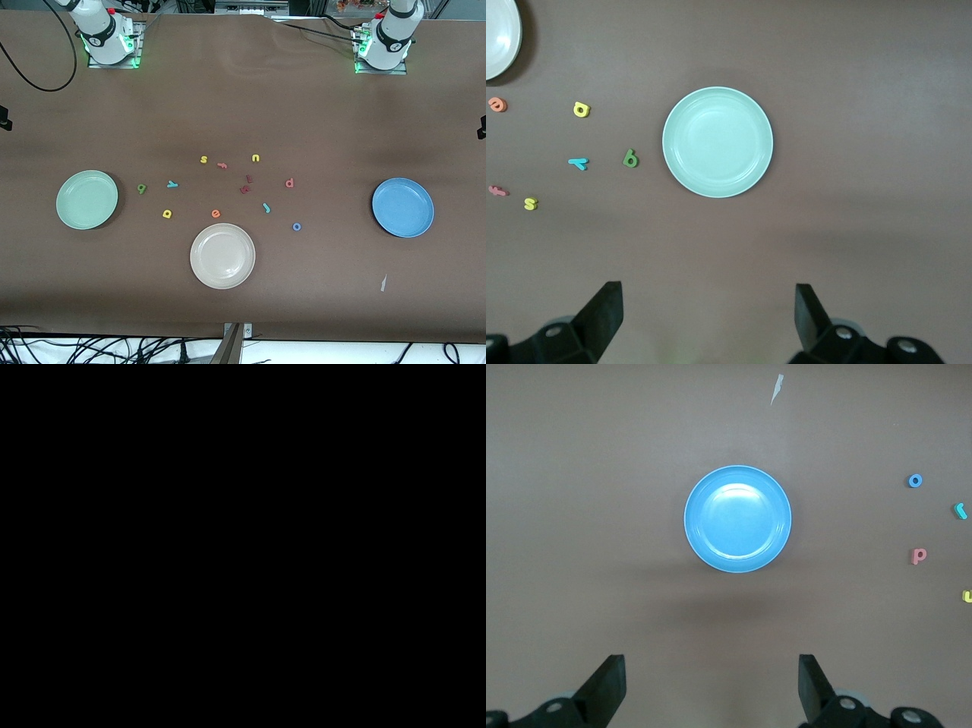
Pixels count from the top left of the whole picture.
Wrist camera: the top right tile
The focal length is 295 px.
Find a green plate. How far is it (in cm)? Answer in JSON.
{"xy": [718, 141], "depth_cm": 54.6}
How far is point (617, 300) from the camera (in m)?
0.144
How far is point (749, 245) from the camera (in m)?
0.591
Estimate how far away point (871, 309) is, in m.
0.613
